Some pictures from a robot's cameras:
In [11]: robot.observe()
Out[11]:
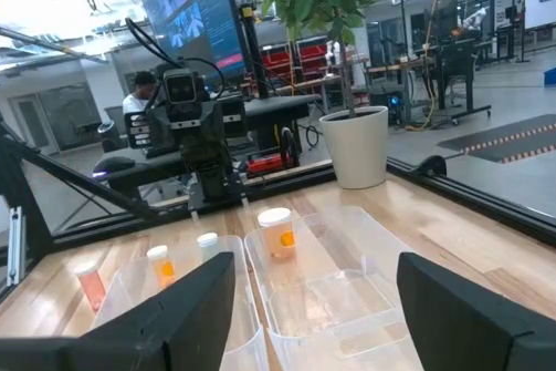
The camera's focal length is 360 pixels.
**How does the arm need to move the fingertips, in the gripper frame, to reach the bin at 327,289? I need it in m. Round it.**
Right 0.05 m / down 0.17 m / forward 0.24 m

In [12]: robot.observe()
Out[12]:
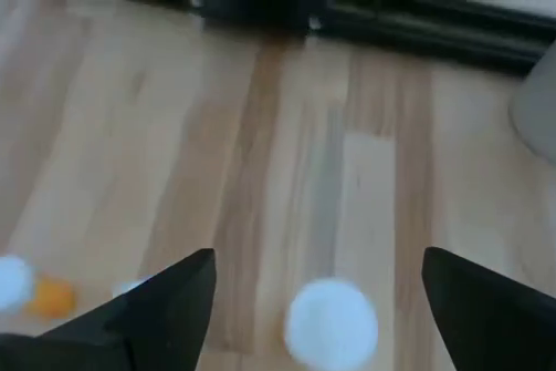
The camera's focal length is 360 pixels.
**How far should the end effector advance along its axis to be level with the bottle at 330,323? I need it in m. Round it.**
0.05 m

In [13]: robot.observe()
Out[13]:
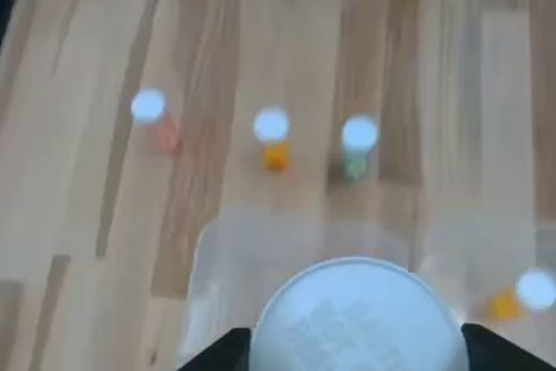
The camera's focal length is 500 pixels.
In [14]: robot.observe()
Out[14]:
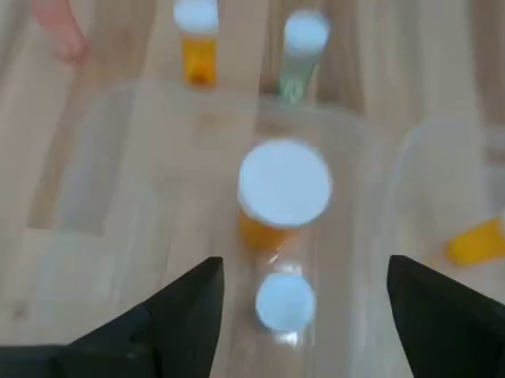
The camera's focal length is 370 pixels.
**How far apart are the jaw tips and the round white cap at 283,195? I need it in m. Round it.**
0.07 m

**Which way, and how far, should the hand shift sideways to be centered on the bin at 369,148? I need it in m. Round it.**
Right 0.07 m

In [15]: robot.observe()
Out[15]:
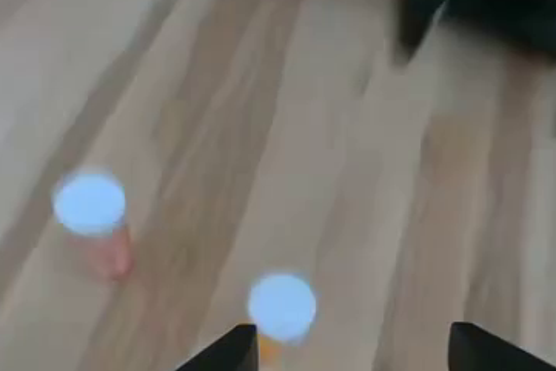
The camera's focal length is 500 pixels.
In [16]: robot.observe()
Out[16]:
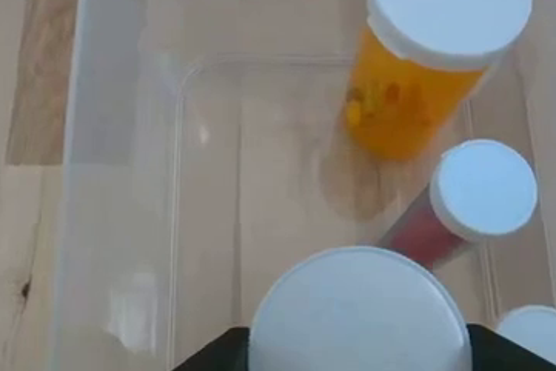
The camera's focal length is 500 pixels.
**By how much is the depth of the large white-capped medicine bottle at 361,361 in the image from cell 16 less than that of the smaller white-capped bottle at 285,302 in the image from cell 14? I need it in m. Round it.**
0.06 m

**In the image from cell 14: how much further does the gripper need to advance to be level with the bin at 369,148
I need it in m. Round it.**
0.17 m

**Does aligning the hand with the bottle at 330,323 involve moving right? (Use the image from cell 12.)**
Yes

